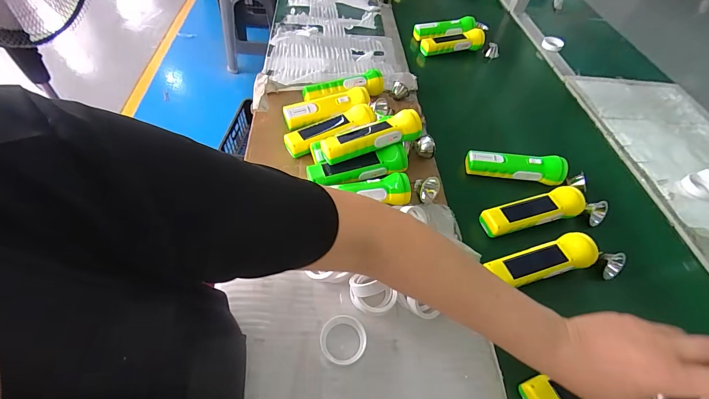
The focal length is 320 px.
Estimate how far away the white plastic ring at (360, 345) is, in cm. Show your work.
Opposite edges: (343, 314), (343, 366)
Physical size ≈ 6.2 cm
Apparent size = 366 − 314 = 52 px
Depth = focal length × physical size / apparent size = 320 × 6.2 / 52 = 38.2 cm
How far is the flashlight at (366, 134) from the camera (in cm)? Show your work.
Opposite edges: (320, 151), (421, 121)
Physical size ≈ 17.1 cm
Apparent size = √((421 − 320)² + (151 − 121)²) = 105 px
Depth = focal length × physical size / apparent size = 320 × 17.1 / 105 = 52.1 cm
